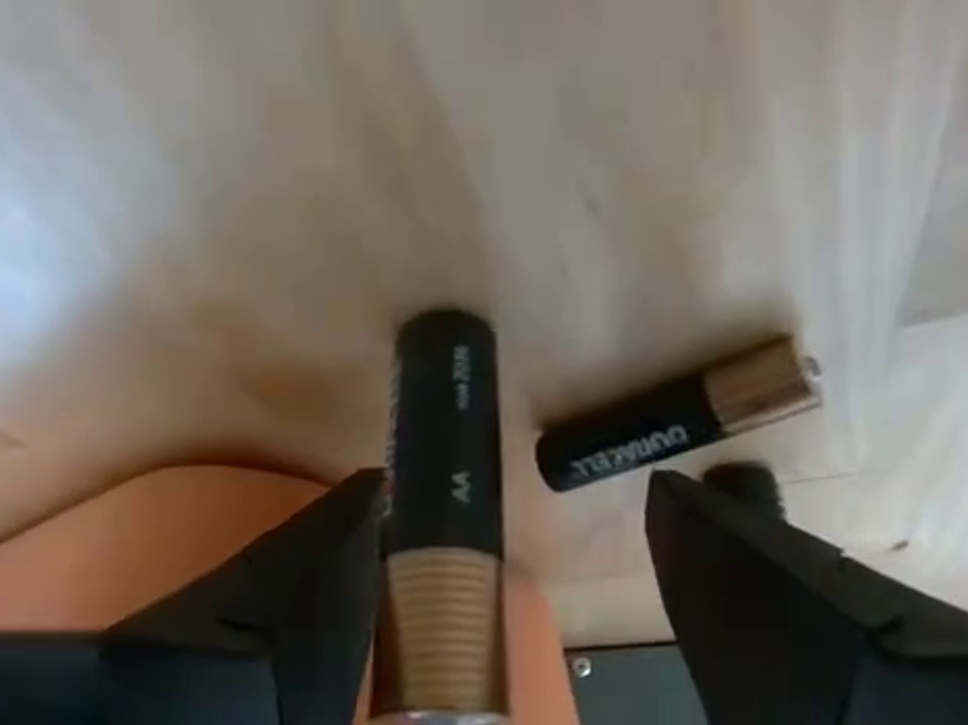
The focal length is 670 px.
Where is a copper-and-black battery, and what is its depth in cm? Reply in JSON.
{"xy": [440, 659], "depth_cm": 6.5}
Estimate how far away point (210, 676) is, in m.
0.046
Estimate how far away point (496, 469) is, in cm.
7.8
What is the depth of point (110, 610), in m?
0.105
